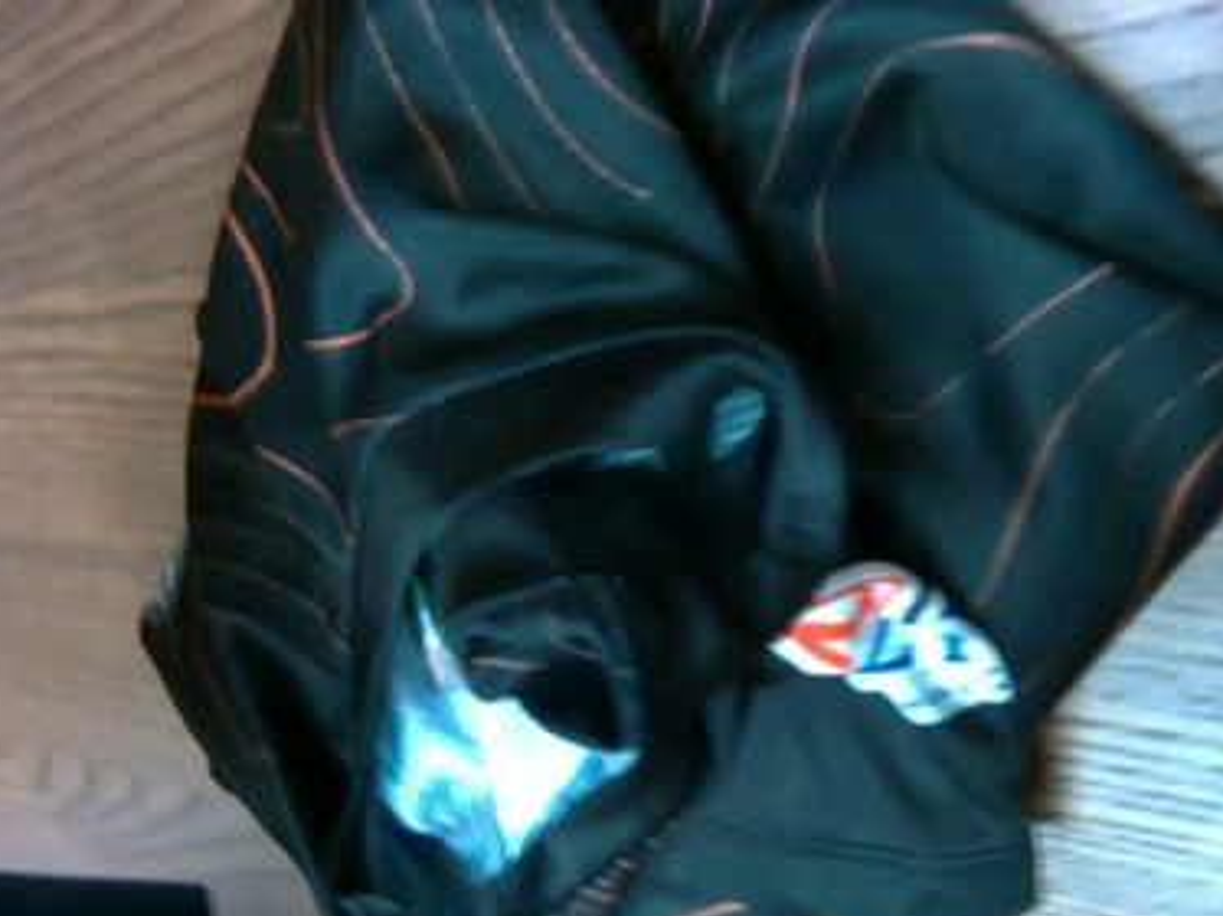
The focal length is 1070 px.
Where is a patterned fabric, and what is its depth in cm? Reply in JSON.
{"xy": [734, 296], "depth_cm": 15.3}
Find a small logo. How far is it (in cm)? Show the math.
Location: (878, 636)
Endpoints: (813, 603), (1012, 693)
Apparent size = sqrt((1012 - 813)**2 + (693 - 603)**2) = 218 px
True size ~ 3.4 cm
Depth = focal length * true size / apparent size = 1070 * 3.4 / 218 = 16.7 cm
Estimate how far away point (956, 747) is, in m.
0.172
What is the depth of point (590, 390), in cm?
15.3
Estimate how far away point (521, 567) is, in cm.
15.3
